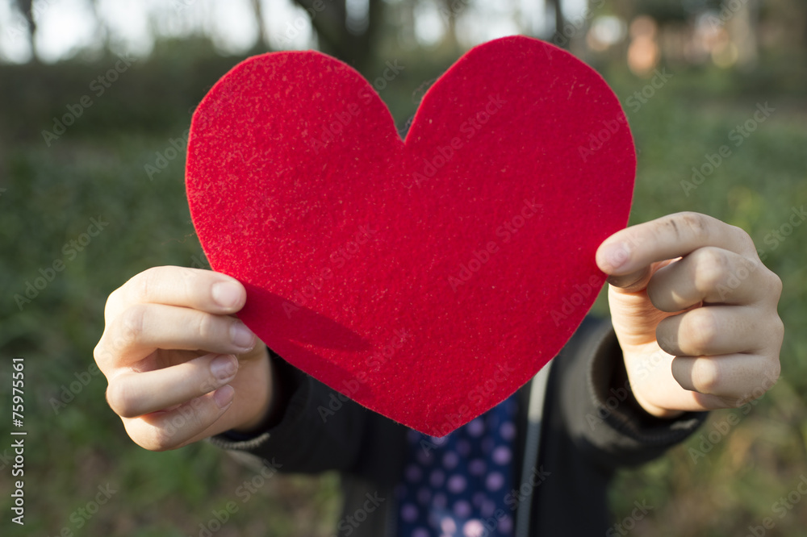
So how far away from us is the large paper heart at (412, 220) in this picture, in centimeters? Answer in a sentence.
The distance between the lens and the large paper heart at (412, 220) is 26.5 centimeters.
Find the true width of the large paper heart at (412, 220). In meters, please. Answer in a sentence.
From the image, the width of the large paper heart at (412, 220) is estimated at 0.185 meters.
